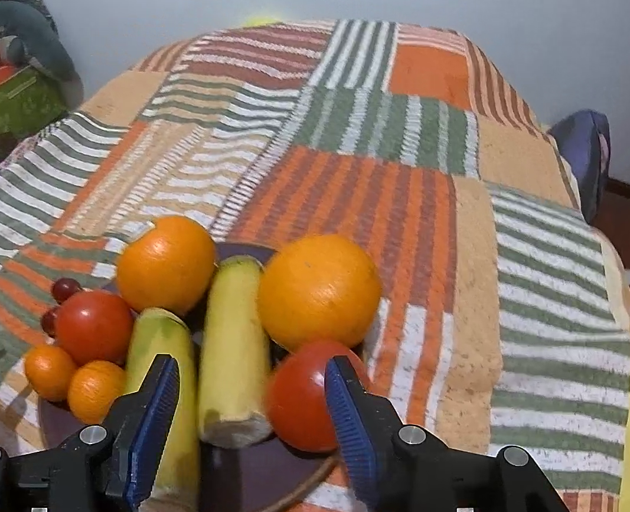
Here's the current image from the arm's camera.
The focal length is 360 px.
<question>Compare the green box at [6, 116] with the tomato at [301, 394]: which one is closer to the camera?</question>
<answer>The tomato, it seems.</answer>
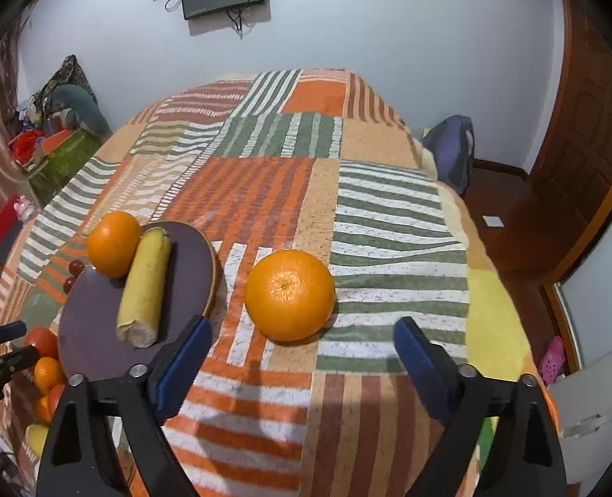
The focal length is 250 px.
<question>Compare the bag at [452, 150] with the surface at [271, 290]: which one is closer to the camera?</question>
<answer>The surface at [271, 290], it seems.</answer>
